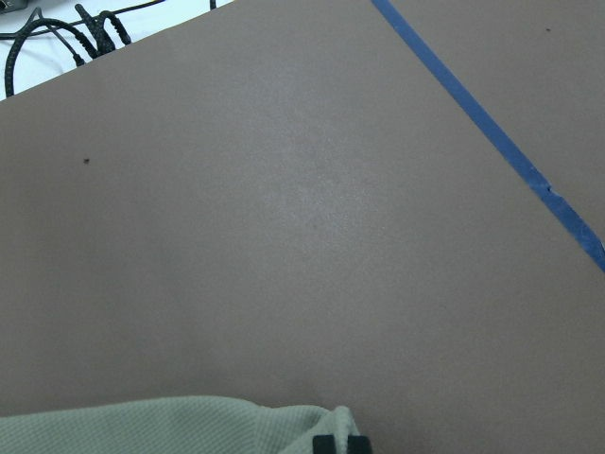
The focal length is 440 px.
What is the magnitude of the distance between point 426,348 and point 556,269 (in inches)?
2.94

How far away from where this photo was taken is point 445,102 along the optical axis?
25.7 centimetres

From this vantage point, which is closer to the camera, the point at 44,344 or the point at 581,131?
the point at 44,344

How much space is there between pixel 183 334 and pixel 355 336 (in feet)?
0.268

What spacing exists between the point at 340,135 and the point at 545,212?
0.116 m

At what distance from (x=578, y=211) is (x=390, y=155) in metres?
0.099

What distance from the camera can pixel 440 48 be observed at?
275 millimetres

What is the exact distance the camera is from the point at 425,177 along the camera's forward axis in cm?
23.7

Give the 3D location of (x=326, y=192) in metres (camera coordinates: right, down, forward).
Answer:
(0.012, -0.018, 0.238)

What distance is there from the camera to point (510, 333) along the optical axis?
0.653 feet

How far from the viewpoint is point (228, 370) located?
19.9 cm

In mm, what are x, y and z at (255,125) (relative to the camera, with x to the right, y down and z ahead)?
(-29, -60, 262)

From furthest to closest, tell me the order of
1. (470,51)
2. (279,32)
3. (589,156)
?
(279,32) → (470,51) → (589,156)

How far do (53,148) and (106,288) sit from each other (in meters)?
0.105

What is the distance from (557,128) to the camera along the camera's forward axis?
0.797ft

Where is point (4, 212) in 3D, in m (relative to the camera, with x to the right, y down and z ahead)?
(-0.173, -0.008, 0.251)

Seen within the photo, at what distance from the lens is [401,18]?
289mm

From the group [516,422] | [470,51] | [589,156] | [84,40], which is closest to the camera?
[516,422]

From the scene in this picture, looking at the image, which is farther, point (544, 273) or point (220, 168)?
point (220, 168)

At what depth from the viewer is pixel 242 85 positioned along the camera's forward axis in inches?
10.89

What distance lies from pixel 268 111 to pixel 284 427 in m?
0.176

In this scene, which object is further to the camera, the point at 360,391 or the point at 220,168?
the point at 220,168

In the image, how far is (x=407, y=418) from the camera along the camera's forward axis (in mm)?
188
